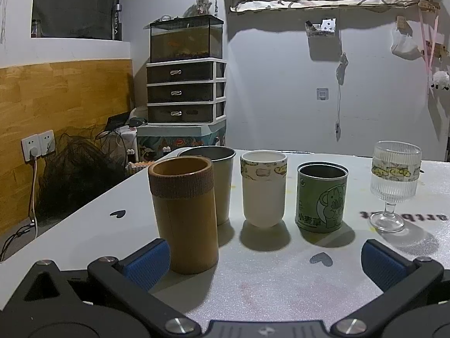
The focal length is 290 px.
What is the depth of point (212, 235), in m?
0.314
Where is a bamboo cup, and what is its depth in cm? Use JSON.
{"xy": [184, 215], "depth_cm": 28.3}
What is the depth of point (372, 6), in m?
1.074
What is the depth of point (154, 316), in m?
0.064
